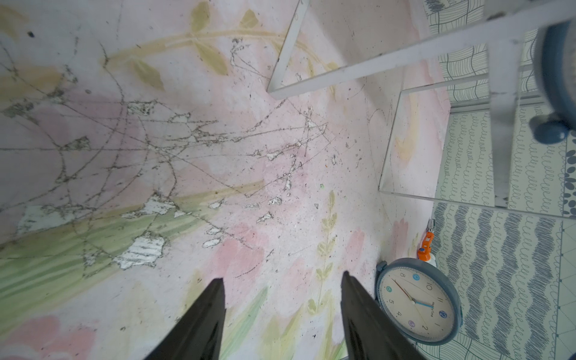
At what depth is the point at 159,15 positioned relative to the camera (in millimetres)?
135

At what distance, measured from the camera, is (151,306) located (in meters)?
0.144

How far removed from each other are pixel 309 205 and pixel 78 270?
20.2 centimetres

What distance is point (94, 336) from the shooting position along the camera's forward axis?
0.125m

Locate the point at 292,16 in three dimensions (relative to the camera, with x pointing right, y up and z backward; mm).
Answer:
(9, 155, -211)

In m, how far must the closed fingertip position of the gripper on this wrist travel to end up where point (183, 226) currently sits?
0.098

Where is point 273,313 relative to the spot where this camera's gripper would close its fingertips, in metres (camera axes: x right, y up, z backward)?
(-0.012, -0.093, -0.129)

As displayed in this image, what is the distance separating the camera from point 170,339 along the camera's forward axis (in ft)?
0.205

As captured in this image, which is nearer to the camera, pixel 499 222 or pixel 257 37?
pixel 257 37

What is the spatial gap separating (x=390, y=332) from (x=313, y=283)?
8.75 inches

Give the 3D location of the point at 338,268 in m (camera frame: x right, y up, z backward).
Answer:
(0.082, -0.132, -0.305)

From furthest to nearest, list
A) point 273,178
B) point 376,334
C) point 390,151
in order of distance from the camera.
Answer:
1. point 390,151
2. point 273,178
3. point 376,334

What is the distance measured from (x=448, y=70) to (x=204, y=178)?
818 millimetres

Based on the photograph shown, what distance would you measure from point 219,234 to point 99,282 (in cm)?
7.8

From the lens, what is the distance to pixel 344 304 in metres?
0.093

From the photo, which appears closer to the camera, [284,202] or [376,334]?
[376,334]

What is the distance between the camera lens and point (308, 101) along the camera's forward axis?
9.29 inches

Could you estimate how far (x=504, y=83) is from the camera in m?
0.108

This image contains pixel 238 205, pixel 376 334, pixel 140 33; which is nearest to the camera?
pixel 376 334

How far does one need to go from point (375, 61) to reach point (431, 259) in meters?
0.640

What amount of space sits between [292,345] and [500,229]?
71.4cm

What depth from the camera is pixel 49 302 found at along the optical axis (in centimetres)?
11.1

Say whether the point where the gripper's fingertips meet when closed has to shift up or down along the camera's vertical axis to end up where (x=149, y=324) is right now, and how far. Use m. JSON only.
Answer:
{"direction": "down", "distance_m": 0.050}

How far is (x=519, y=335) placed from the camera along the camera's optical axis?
1.669 feet

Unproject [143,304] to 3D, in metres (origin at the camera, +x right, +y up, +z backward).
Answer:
(-0.098, -0.085, -0.141)

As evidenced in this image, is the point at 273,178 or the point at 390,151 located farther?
the point at 390,151

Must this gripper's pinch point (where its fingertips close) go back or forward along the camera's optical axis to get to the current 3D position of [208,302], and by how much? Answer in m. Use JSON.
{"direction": "back", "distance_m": 0.019}
